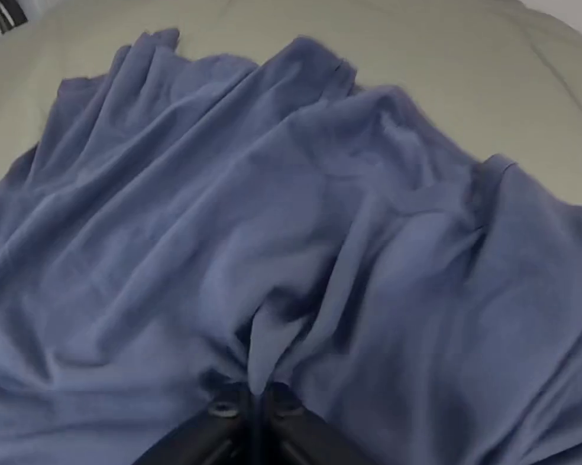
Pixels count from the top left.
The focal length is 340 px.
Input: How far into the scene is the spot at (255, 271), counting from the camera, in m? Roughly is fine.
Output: 0.15 m
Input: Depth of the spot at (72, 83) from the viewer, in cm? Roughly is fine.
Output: 24 cm
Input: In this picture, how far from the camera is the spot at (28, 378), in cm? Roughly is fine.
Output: 12 cm
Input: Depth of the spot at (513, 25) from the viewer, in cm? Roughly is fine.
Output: 42 cm
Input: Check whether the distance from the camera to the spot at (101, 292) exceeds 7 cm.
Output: Yes
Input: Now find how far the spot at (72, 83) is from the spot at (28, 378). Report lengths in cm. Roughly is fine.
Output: 25 cm
